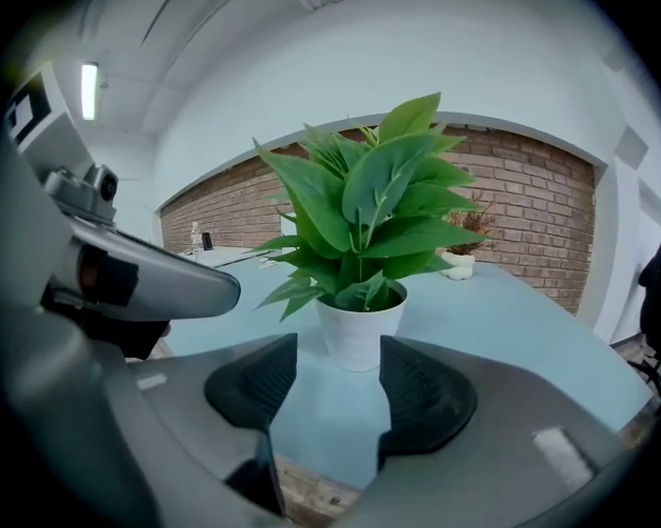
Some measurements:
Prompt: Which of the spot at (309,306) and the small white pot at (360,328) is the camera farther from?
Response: the spot at (309,306)

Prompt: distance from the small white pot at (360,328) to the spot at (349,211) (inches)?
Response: 3.9 inches

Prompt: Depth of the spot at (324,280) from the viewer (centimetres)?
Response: 12.9 centimetres

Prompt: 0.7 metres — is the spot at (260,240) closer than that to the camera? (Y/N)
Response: N

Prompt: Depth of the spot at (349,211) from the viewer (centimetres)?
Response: 10.3 centimetres

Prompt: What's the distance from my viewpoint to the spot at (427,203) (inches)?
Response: 4.2 inches

